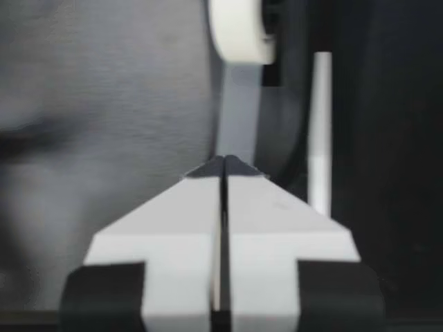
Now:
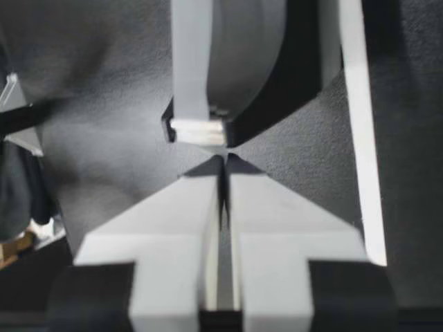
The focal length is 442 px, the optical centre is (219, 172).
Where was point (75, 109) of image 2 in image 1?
[34, 153]
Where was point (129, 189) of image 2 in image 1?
[82, 233]
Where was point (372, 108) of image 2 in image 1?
[329, 184]
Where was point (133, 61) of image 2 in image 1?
[120, 121]
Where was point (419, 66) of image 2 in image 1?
[365, 161]
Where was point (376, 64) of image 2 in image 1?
[336, 155]
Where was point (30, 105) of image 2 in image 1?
out of view
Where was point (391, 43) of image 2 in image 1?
[348, 143]
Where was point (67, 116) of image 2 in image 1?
[21, 158]
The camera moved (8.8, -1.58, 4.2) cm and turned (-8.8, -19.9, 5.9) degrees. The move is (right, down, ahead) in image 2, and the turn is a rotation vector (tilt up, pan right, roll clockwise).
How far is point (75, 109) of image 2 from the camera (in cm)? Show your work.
Match in image 1: (34, 153)
Lens distortion: small
With the camera's turn undone = (34, 153) rotated by (8.8, 19.9, -5.9) degrees = (192, 98)
Shift in x = 192 - 75 = 117 px
Pixels from centre = 192 - 219 = -27 px
Depth = (focal length * move right - pixels from centre * move ahead) / shift = (442 * 8.8 - (-27) * 4.2) / 117 = (3889.6 - (-113.4)) / 117 = 4003 / 117 = 34.2 cm
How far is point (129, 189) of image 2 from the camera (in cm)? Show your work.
Match in image 1: (82, 233)
Lens distortion: small
With the camera's turn undone = (82, 233) rotated by (8.8, 19.9, -5.9) degrees = (243, 168)
Shift in x = 243 - 129 = 114 px
Pixels from centre = 243 - 219 = 24 px
Depth = (focal length * move right - pixels from centre * move ahead) / shift = (442 * 8.8 - 24 * 4.2) / 114 = (3889.6 - 100.8) / 114 = 3788.8 / 114 = 33.2 cm
